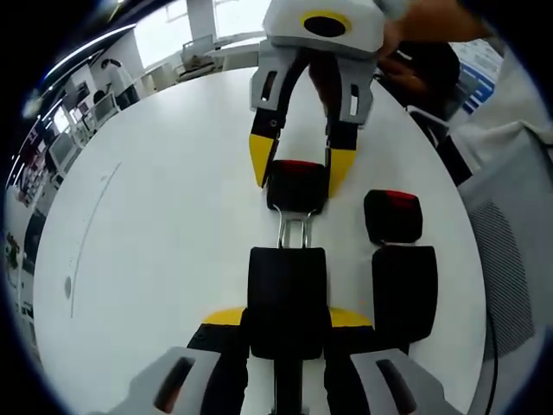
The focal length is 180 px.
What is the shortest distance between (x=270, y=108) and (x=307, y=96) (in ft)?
0.66

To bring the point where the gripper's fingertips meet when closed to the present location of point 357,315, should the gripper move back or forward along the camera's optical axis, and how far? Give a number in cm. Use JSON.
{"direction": "back", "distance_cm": 2.8}

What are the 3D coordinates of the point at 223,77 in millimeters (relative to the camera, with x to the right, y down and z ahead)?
(-163, -381, 358)

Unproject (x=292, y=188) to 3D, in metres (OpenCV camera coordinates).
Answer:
(0.006, -0.026, 0.146)

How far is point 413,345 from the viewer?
0.10 metres

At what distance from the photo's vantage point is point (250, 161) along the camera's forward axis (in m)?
0.19

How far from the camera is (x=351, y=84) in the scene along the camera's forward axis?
0.354ft

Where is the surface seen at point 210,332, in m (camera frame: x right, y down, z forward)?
(-0.036, 0.054, 0.072)

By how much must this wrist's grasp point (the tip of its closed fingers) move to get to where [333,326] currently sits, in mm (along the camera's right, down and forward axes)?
(22, -4, -36)

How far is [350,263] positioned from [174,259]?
0.15 m

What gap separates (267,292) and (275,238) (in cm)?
5.8

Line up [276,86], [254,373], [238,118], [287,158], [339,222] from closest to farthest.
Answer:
[254,373] → [276,86] → [339,222] → [287,158] → [238,118]

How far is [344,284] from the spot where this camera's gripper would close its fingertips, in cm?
4.5

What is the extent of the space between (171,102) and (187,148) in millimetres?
249

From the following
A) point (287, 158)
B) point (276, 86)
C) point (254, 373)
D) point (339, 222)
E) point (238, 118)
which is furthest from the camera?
point (238, 118)

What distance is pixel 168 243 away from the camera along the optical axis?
0.475ft

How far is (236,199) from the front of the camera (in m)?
0.17

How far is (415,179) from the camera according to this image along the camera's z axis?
179mm

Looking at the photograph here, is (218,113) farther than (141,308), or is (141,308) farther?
(218,113)

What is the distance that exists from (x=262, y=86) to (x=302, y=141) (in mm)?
96

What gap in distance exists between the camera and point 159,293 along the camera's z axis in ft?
0.40

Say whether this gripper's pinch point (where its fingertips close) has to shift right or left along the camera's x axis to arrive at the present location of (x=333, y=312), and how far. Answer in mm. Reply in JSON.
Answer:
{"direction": "right", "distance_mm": 25}

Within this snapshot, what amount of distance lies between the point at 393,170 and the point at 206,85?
0.46m

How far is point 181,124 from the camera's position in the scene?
24.2 centimetres

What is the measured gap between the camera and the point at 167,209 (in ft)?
0.53

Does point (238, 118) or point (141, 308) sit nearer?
point (141, 308)

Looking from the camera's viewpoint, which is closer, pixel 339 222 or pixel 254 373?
pixel 254 373
